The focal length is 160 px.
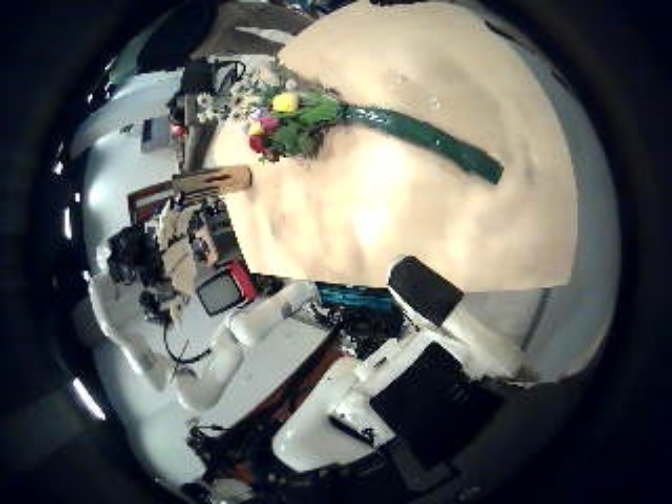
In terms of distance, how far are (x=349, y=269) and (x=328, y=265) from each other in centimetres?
7.1

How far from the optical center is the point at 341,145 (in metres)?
0.311

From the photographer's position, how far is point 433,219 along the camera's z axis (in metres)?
0.258

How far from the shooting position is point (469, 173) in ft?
0.586

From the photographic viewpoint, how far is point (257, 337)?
421 millimetres

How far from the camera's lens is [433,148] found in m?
0.191

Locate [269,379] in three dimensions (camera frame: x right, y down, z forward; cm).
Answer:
(-66.4, 143.8, 137.7)

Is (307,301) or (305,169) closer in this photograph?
(305,169)

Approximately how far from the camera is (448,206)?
0.771 ft

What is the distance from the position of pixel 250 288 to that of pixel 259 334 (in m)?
1.518

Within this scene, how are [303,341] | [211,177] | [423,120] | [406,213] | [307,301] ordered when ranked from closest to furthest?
1. [423,120]
2. [406,213]
3. [211,177]
4. [307,301]
5. [303,341]

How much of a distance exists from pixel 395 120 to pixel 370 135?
0.254ft

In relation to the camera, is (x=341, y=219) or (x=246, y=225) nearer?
(x=341, y=219)

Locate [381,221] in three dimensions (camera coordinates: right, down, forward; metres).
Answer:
(0.107, -0.056, 0.325)

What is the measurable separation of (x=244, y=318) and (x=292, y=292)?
19.3 centimetres

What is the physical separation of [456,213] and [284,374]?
203.0 centimetres

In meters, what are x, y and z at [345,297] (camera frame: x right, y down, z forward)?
(0.054, 0.173, 0.554)

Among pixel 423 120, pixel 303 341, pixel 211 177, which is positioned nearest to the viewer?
pixel 423 120

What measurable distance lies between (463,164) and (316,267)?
0.447 m

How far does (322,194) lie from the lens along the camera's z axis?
386 mm

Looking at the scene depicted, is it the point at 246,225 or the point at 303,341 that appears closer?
the point at 246,225

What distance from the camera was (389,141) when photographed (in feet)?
0.832

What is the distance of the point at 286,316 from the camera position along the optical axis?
0.521 m
